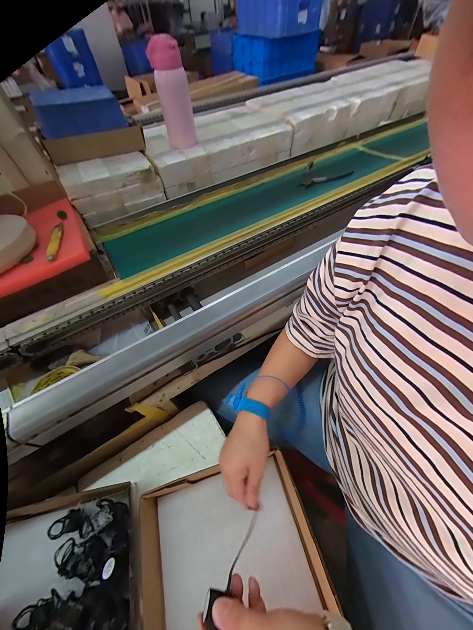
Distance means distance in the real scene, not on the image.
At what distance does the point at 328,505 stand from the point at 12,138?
3.875ft

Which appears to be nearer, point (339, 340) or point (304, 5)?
point (339, 340)

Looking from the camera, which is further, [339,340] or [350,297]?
[339,340]

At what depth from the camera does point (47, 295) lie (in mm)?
476

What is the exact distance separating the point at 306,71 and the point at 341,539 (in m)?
3.00

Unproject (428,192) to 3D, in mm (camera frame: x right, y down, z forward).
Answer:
(155, -100, 185)

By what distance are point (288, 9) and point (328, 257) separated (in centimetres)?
248.5

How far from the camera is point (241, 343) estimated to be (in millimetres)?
461

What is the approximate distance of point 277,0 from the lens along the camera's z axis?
1636 millimetres

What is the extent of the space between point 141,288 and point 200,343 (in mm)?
158

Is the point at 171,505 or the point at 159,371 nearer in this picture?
the point at 159,371

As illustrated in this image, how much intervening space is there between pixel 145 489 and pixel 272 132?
3.167 ft

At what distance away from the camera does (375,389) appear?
223mm

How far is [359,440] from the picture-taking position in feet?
0.90

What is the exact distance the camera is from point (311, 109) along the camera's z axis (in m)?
0.75

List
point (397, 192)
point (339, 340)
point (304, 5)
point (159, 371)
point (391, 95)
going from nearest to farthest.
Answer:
point (397, 192), point (339, 340), point (159, 371), point (391, 95), point (304, 5)

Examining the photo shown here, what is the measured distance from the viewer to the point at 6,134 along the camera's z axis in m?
0.44

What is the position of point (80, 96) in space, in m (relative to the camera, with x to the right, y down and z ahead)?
(-0.359, -0.504, 0.528)

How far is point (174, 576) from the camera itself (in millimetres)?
340

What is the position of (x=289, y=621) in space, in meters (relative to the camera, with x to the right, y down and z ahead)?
(0.047, 0.272, 0.203)

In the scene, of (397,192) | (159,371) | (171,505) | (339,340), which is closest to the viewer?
(397,192)

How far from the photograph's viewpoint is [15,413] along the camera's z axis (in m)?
0.29

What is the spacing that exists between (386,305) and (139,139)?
79.1 cm
